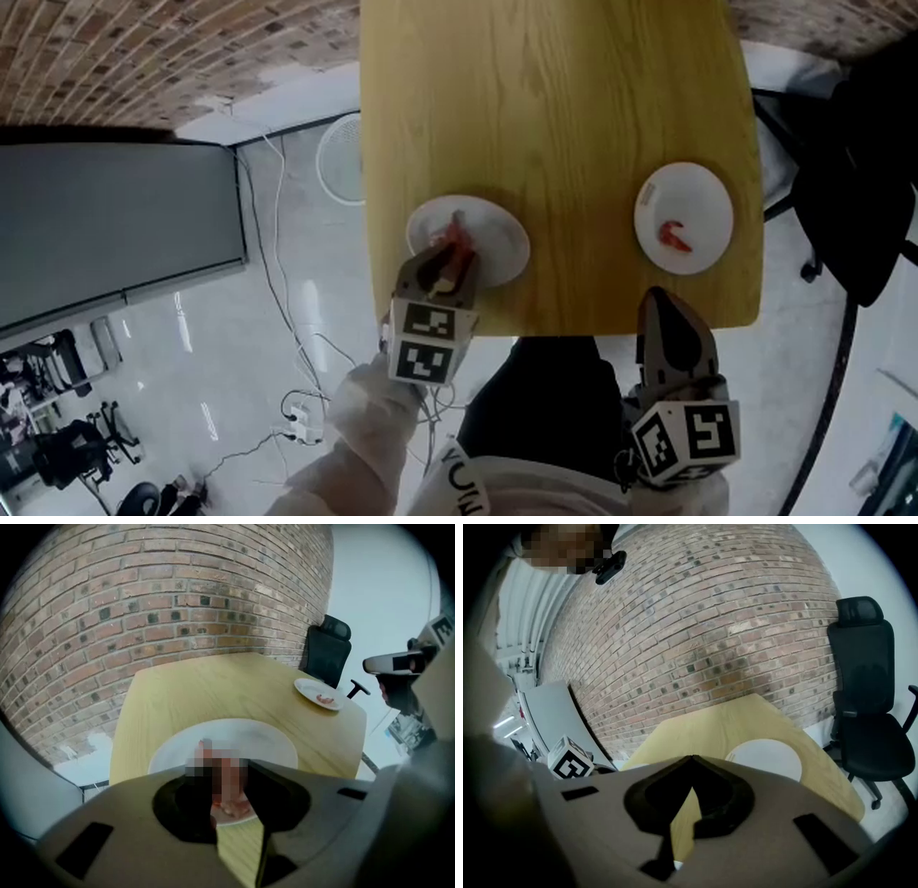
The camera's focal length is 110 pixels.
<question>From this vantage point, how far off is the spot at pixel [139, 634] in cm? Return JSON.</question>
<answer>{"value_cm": 30.2}</answer>
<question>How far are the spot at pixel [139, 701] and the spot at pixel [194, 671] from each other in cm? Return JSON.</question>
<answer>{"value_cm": 18.8}</answer>
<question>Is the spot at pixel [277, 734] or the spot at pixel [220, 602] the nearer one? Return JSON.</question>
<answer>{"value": "spot at pixel [277, 734]"}</answer>
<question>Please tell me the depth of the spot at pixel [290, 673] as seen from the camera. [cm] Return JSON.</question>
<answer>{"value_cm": 37.0}</answer>
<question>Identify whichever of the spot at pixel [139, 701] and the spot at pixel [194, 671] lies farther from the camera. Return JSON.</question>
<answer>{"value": "spot at pixel [194, 671]"}</answer>
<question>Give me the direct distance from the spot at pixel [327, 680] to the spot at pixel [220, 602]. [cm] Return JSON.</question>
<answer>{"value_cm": 116.9}</answer>
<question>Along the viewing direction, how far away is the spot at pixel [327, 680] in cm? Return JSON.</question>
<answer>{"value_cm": 87.2}</answer>
